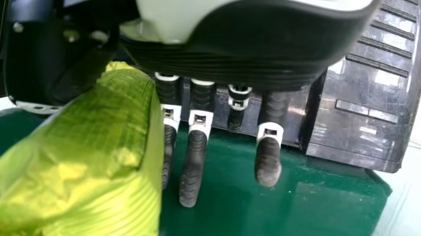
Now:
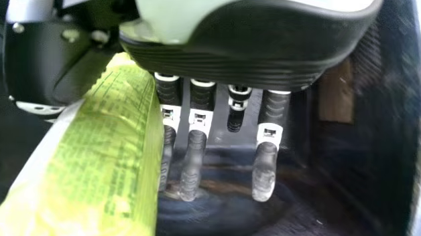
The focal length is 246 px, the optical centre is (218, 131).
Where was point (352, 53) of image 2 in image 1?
hidden
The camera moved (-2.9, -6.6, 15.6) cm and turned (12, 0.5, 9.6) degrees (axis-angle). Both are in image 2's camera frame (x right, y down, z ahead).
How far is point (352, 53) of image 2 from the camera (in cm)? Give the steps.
In image 1: hidden, so can't triangulate
Depth: about 17.1 cm
